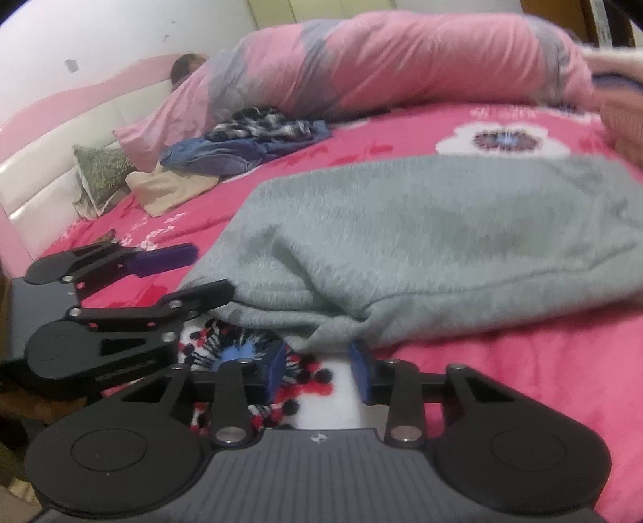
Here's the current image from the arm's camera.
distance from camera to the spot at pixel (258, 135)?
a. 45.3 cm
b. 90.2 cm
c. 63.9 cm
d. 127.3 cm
c
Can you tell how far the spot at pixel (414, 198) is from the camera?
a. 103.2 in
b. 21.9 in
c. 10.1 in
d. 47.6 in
c
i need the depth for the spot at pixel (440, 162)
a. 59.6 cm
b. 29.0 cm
b
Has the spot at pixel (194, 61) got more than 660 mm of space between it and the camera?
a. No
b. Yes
b
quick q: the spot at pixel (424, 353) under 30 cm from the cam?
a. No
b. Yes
b
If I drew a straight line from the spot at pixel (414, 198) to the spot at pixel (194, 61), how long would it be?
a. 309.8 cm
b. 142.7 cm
b
